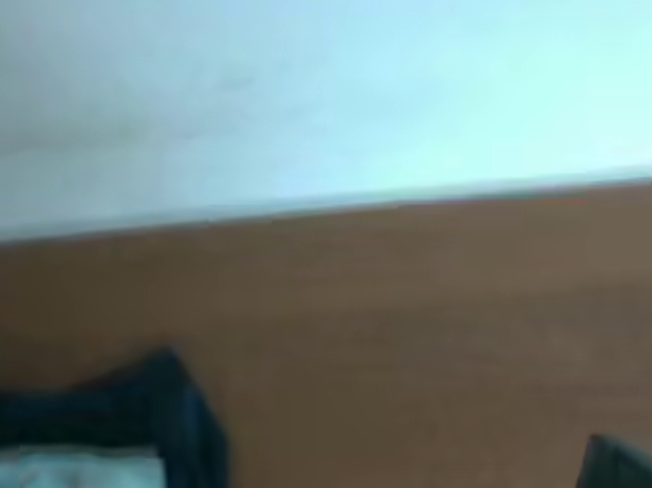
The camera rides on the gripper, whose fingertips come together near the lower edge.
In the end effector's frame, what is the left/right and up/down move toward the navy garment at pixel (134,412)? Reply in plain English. To center the navy garment at pixel (134,412) on the tool axis, the gripper moves 11.1 centimeters to the left and 27.0 centimeters down.
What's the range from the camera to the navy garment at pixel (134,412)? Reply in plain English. Along the camera's viewing axis, the navy garment at pixel (134,412) is 50.6 centimeters out.
